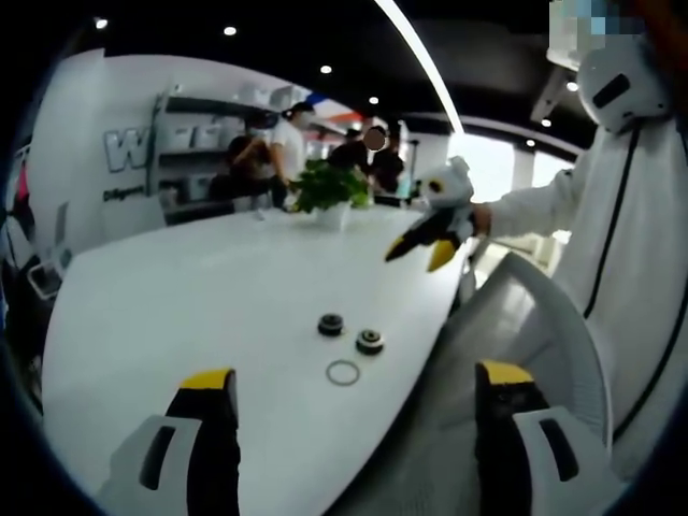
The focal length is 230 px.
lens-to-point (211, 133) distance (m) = 1.61
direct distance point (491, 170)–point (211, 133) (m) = 5.37
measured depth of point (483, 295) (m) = 0.35
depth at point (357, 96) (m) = 3.56
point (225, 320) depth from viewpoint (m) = 0.34
